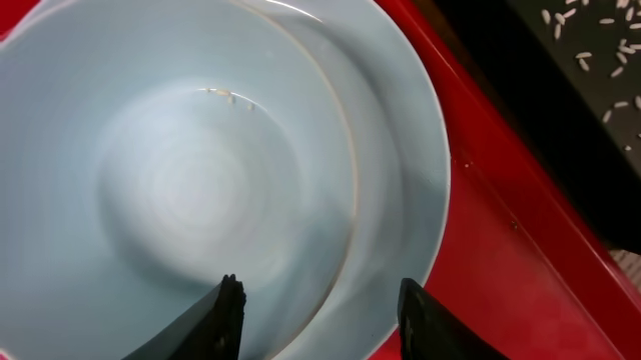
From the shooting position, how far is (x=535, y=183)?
13.2 cm

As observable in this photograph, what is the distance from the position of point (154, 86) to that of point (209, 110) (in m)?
0.025

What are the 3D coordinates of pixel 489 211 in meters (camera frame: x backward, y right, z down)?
(-0.145, 0.075, 0.014)

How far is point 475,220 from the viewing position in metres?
0.144

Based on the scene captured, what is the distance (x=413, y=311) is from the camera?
3.13 inches

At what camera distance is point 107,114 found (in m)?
0.136

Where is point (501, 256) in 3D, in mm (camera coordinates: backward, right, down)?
(-144, 80, 34)

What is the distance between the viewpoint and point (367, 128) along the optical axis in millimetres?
140

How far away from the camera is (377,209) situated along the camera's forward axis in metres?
0.139

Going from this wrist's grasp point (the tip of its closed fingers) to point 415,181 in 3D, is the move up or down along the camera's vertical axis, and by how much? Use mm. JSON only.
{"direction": "up", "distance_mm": 34}

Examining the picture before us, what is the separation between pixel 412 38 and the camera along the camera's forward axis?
0.137 m

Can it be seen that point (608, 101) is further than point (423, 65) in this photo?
Yes

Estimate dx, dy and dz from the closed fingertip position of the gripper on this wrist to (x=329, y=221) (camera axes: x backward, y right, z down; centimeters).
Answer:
(-4.4, 0.4, -1.7)

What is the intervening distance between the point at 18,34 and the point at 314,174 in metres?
0.122

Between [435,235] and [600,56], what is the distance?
0.389ft

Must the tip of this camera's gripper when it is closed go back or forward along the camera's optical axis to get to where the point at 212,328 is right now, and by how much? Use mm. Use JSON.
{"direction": "back", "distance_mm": 25}

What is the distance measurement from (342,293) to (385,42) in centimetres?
10.6

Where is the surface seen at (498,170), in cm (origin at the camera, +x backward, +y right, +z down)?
(-14.0, 7.7, -0.5)

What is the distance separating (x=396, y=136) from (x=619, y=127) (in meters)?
0.106

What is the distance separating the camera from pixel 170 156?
13.9 cm

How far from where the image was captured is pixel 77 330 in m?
0.125

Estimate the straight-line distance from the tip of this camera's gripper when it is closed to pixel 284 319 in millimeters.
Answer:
50
